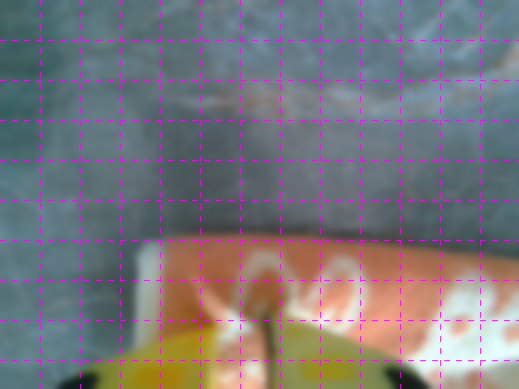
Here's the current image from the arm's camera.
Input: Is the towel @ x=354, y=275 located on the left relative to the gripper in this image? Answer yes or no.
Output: No
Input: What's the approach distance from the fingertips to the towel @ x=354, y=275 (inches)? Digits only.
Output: 0.4
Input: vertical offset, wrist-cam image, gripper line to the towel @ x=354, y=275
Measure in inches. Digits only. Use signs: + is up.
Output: 0.5
